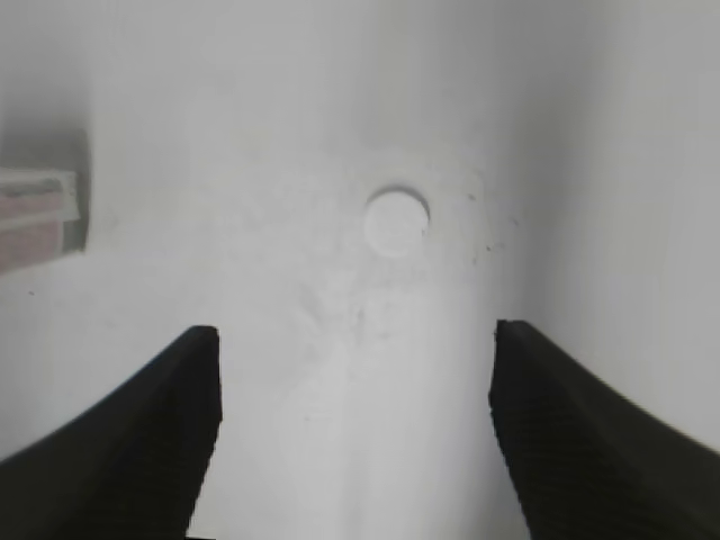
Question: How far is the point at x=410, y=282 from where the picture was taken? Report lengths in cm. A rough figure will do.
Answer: 33 cm

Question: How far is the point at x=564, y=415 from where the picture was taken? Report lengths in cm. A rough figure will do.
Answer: 9 cm

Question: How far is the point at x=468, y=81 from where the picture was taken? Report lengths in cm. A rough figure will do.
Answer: 31 cm

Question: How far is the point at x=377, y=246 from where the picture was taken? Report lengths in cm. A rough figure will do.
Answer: 33 cm

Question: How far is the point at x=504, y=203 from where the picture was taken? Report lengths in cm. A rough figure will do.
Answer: 32 cm

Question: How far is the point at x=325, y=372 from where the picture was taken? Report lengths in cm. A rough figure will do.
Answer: 35 cm

